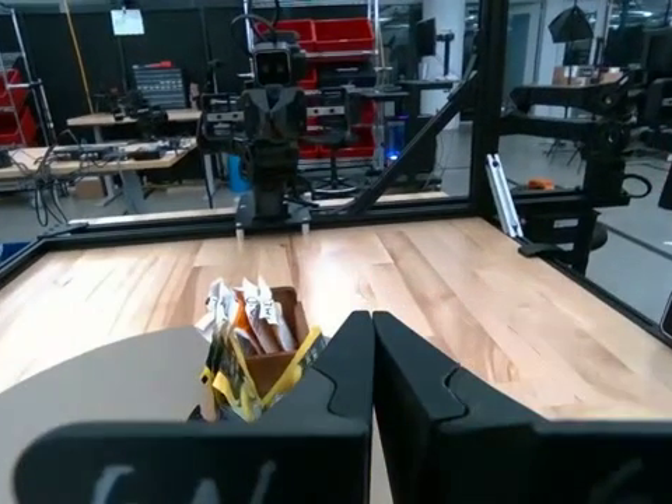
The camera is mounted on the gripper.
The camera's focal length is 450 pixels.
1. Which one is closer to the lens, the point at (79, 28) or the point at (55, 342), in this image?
the point at (55, 342)
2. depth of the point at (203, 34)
13.0 feet
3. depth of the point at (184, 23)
12.9 feet
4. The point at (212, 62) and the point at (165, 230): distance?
12.1 feet
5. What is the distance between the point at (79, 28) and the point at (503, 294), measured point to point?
14.6 feet
